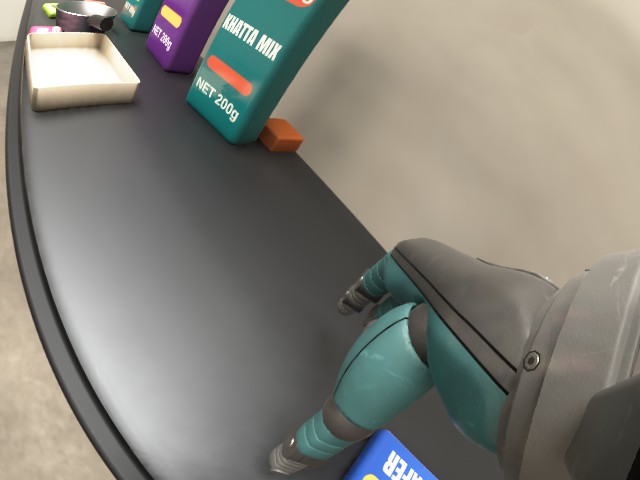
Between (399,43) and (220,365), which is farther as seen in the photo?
(399,43)

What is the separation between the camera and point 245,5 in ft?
0.919

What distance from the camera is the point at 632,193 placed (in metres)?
0.253

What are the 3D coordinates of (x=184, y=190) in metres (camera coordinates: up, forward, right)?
(0.048, 0.272, -0.133)

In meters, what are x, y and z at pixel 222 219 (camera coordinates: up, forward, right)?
(0.020, 0.279, -0.094)

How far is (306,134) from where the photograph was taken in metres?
0.527

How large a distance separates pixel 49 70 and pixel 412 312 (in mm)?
488

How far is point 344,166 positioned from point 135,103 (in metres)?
0.342

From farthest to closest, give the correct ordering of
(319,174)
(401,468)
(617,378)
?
(319,174)
(401,468)
(617,378)

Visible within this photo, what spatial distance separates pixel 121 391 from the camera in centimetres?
13.5

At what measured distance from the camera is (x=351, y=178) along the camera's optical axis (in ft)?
1.640

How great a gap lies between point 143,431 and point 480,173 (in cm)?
46.5

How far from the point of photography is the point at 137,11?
0.416m

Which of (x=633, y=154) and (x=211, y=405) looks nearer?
(x=211, y=405)

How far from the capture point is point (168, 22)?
370 millimetres

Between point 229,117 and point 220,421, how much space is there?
333 millimetres

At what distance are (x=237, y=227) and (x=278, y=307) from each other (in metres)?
0.089

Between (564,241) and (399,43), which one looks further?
(399,43)

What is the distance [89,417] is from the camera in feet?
0.312

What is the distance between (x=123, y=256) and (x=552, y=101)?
0.516m

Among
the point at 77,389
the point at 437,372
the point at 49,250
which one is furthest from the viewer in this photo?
the point at 49,250

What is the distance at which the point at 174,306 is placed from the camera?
19.4 centimetres

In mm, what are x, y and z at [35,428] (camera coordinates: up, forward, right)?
(-543, 461, -819)
